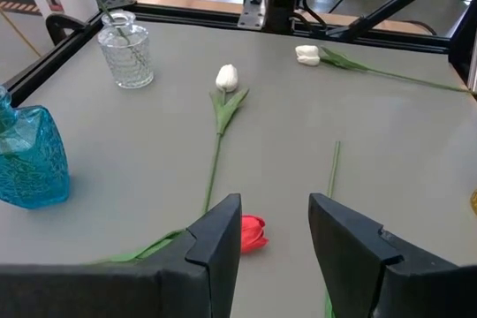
> Shifting the gripper to the camera's left: is that moving closer to the blue vase at (14, 150)?
yes
> If the robot kept only the right half of the image, would the blue vase at (14, 150) still be visible?
no
